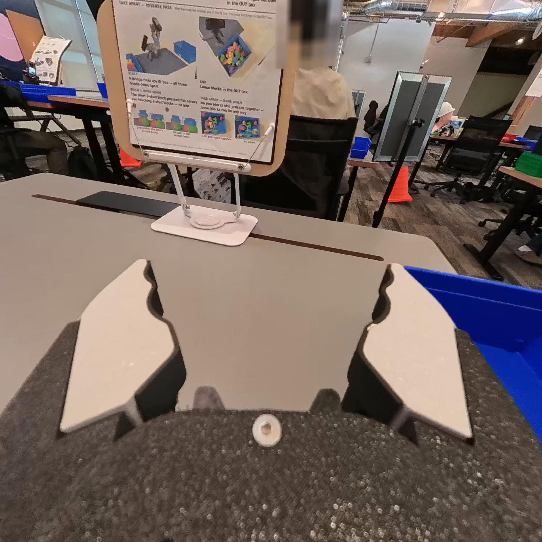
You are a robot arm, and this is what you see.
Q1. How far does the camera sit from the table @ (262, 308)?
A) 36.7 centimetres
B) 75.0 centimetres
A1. A)

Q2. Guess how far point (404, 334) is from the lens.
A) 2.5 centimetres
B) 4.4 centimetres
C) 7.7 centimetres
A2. C)

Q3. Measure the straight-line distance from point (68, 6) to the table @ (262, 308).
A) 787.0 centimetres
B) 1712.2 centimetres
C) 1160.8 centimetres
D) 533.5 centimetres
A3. A)

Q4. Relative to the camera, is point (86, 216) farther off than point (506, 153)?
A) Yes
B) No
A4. B)

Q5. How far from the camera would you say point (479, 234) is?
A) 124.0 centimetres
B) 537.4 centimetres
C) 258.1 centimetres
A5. C)

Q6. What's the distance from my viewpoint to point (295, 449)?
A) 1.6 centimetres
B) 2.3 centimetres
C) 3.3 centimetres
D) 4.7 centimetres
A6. D)

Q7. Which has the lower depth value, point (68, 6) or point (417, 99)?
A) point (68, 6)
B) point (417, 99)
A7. B)

